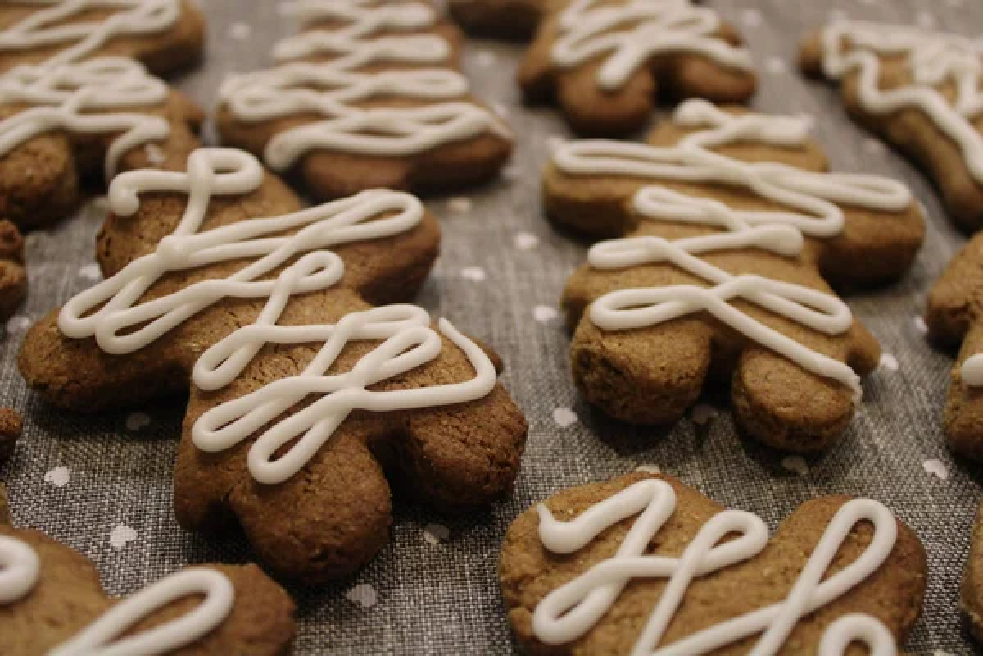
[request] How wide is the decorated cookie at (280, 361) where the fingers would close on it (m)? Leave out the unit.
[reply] 0.071
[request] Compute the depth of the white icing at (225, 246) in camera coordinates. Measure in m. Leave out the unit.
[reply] 0.229
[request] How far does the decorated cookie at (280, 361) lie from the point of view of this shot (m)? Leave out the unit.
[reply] 0.216
